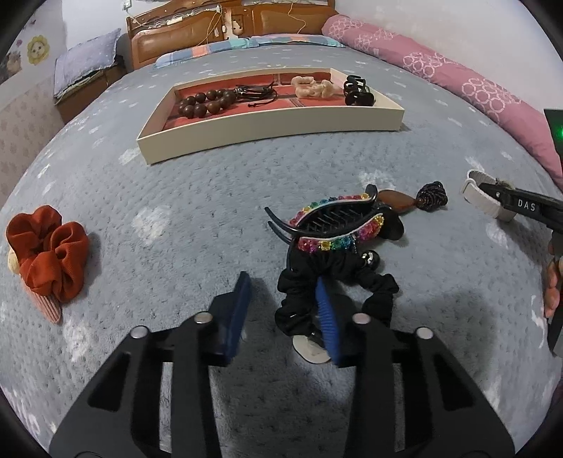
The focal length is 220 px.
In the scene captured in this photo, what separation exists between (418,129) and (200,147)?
0.996 ft

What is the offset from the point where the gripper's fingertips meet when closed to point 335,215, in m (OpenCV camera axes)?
(0.034, -0.040, 0.002)

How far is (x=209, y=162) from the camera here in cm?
20.2

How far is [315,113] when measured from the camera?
21.1 centimetres

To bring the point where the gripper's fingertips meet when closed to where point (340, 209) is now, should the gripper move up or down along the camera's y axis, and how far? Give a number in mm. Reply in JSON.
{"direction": "up", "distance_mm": 44}

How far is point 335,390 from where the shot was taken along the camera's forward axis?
3.25 inches

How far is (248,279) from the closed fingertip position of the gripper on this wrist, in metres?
0.024

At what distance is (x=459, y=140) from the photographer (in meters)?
0.251

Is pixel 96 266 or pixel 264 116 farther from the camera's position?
pixel 264 116

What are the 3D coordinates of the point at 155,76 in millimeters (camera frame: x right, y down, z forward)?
(-579, -676, 698)

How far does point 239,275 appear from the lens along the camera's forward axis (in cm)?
12.8

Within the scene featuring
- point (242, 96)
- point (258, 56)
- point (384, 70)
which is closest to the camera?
point (242, 96)

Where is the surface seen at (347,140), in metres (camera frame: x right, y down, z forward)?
(0.075, -0.094, 0.225)

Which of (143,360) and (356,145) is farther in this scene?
(356,145)

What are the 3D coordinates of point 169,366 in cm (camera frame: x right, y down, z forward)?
(-6.3, 8.0, 9.0)

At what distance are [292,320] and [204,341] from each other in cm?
4.7

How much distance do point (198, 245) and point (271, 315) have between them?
0.070 m

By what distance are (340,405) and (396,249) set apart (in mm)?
106

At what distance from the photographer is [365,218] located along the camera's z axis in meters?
0.127

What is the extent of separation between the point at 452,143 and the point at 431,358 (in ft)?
1.088

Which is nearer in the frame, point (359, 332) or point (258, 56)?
point (359, 332)

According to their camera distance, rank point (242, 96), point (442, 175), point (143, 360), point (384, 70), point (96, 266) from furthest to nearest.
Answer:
point (384, 70)
point (242, 96)
point (442, 175)
point (96, 266)
point (143, 360)

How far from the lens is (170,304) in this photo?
4.51 inches

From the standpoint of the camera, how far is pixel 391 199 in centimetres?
15.6

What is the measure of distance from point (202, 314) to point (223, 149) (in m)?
0.183

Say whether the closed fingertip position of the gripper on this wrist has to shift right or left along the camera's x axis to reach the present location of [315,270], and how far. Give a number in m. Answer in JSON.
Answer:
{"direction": "right", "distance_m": 0.018}

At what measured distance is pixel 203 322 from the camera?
7.2 centimetres
